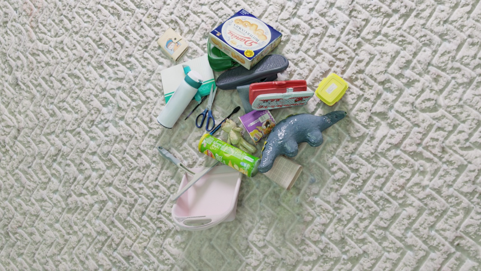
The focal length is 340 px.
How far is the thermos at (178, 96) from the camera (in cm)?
123.5
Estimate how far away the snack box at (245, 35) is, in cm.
117.7
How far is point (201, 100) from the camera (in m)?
1.257
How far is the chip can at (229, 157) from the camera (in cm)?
116.7
